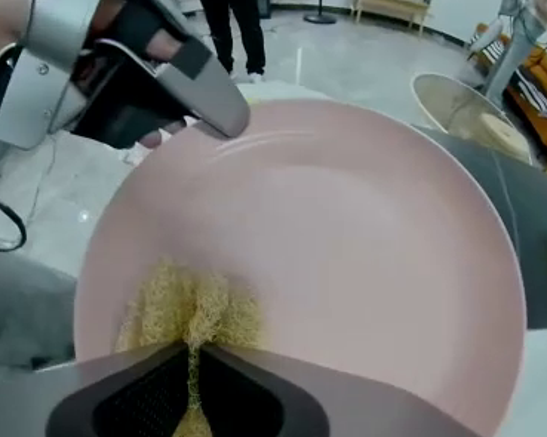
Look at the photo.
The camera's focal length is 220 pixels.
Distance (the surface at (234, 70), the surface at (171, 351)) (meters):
2.0
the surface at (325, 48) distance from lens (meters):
1.8
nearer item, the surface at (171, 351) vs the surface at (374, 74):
surface at (171, 351)
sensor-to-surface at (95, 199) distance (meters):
1.1
